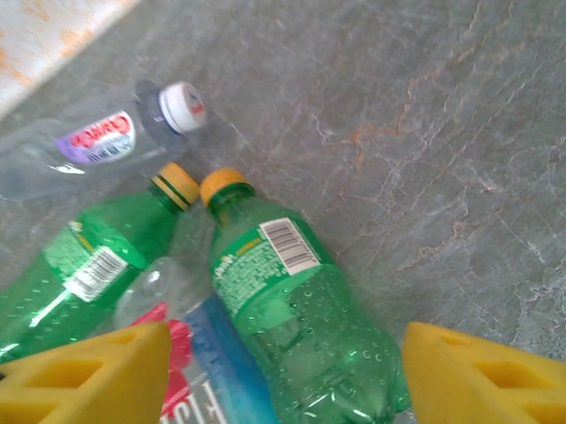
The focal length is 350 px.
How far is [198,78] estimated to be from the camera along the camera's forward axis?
0.28 meters

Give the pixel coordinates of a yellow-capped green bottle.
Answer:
[292, 300]

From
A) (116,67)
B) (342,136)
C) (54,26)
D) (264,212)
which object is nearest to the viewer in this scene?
(264,212)

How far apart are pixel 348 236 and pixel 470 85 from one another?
118 mm

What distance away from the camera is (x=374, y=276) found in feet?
0.65

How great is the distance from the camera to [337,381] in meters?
0.14

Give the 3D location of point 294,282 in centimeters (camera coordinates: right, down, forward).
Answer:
(0.4, 3.3, 15.4)

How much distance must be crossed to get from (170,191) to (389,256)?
14.4cm

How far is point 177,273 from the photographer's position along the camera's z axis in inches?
7.37

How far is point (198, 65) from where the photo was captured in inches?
11.28

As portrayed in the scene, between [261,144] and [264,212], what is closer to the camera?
[264,212]

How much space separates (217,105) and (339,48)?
101 millimetres

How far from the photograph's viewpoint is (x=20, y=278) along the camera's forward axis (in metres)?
0.20

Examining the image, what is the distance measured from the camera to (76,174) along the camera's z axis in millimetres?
255

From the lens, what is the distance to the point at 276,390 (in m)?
0.14

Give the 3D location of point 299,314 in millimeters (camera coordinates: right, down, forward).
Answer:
(6, 46, 149)

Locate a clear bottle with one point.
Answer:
(199, 371)

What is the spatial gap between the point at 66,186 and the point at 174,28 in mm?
167

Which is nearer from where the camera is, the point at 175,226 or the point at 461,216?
the point at 461,216
